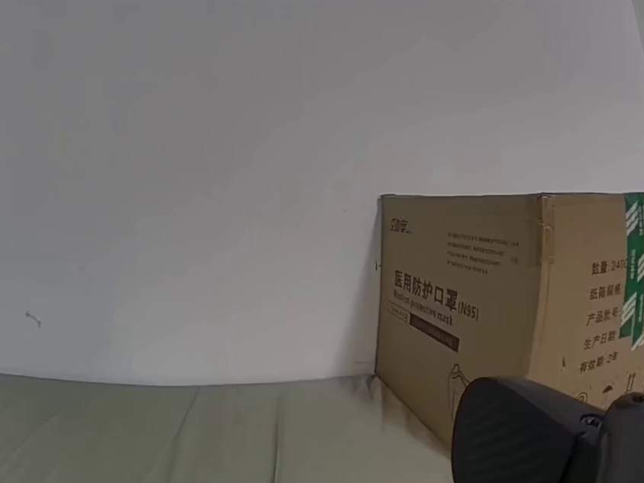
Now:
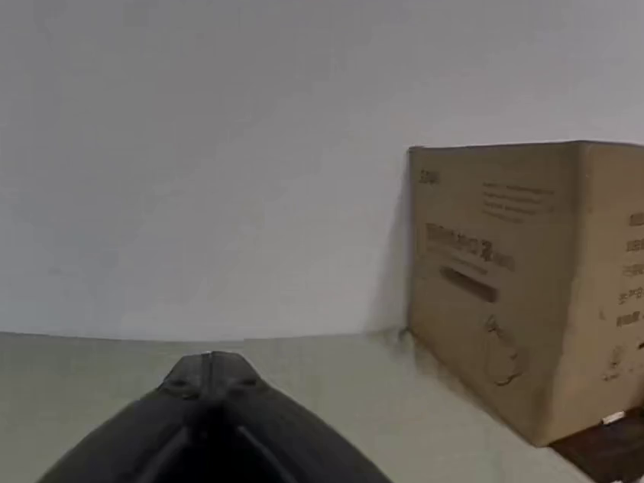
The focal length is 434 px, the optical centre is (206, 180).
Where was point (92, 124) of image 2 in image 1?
[67, 169]
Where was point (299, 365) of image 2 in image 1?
[267, 410]
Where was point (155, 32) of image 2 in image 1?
[131, 81]
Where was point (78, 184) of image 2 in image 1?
[52, 228]
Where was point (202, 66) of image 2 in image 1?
[175, 116]
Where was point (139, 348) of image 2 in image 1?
[110, 390]
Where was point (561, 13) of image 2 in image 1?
[535, 58]
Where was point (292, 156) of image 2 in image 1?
[263, 205]
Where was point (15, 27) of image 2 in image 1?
out of view
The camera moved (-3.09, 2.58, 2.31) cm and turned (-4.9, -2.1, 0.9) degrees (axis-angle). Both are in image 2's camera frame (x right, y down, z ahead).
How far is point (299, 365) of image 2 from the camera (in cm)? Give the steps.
Match in image 1: (267, 410)
Lens distortion: too large to triangulate
Estimated depth ≈ 89.0 cm
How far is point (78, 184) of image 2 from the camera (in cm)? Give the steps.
Match in image 1: (52, 228)
Lens distortion: too large to triangulate
Estimated depth ≈ 106.2 cm
